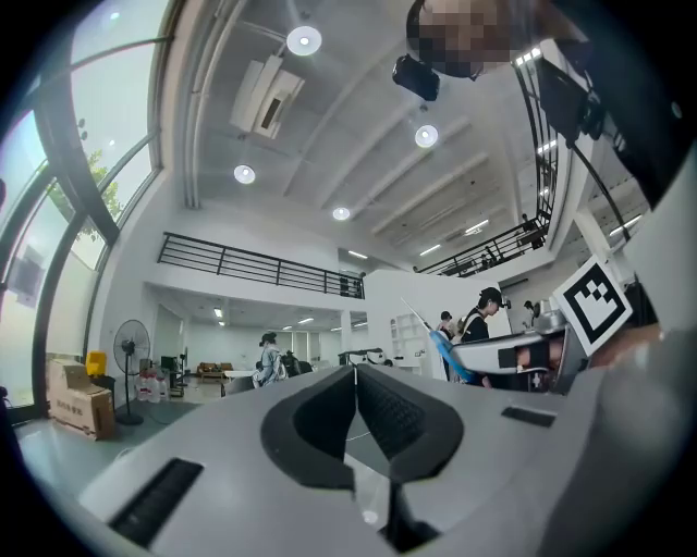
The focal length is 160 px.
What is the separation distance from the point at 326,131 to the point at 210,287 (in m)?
4.644

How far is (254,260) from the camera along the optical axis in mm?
3879

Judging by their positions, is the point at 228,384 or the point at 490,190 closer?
the point at 228,384

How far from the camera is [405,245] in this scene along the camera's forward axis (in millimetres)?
7847

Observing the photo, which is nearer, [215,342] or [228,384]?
[228,384]

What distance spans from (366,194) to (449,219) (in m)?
3.803

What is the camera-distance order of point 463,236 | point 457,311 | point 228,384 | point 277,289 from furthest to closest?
point 463,236 → point 277,289 → point 457,311 → point 228,384

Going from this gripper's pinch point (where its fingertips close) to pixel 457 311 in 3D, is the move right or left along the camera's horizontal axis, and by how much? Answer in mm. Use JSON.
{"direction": "right", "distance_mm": 2399}

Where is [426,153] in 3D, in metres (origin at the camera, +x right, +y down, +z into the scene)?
(2.213, -3.691, 3.817)

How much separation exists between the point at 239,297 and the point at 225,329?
13.680ft

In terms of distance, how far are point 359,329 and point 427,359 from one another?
15.110ft

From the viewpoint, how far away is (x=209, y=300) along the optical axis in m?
3.459

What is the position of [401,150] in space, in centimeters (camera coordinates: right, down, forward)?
(145.8, -371.8, 385.2)

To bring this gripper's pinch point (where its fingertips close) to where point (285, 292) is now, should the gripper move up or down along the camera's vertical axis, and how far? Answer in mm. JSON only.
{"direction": "down", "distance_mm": 245}

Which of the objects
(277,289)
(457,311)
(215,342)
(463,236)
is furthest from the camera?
(463,236)

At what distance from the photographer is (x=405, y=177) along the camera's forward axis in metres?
4.664

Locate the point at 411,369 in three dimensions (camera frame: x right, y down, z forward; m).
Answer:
(1.454, 2.133, 3.508)

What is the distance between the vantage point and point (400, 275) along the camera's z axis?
180.60 inches

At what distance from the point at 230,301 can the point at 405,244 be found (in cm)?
749.2

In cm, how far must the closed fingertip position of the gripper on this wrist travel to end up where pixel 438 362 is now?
415.8

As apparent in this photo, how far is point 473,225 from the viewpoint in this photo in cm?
595.2

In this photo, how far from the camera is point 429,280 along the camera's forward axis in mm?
3930

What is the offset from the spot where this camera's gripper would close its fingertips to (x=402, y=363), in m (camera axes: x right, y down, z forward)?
(1.240, 1.952, 3.471)

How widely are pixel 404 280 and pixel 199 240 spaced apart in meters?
5.360

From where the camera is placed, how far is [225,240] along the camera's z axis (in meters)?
3.534

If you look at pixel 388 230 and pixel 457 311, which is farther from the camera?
pixel 388 230

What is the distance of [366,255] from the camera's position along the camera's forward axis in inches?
262.94
